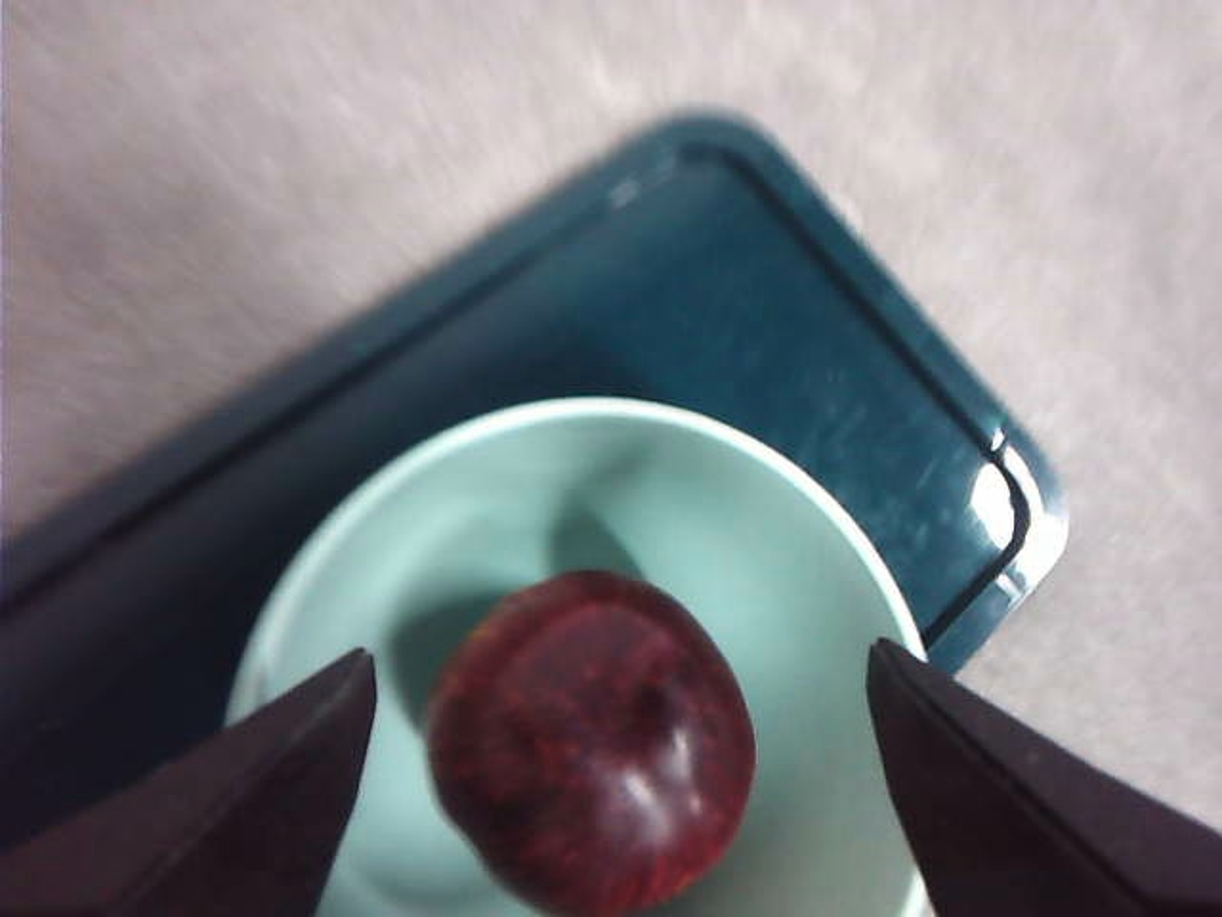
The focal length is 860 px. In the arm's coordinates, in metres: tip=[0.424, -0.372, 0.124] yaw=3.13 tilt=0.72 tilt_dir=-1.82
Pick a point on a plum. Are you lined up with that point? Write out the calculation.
Plum: at (589, 742)
Spot straight below the gripper: (596, 686)
Error right in the image ~ -0.002 m
Error up in the image ~ -0.009 m
Image right, in the arm's axes = (cos(yaw), sin(yaw)) = (cos(3.13), sin(3.13)) = (-1.000, 0.012)
Image up, in the arm's axes = (-sin(yaw), cos(yaw)) = (-0.012, -1.000)
Move = error right * image right + error up * image up = -0.002 * (-1.000, 0.012) + (-0.009) * (-0.012, -1.000) = (0.002, 0.009) m
New position = tip + move = (0.424, -0.372) + (0.002, 0.009) = (0.426, -0.363) m
Length of the move = sqrt(0.002**2 + 0.009**2) = 0.009 m
Lined up (within 0.02 m)? 0.009 < 0.02, so yes
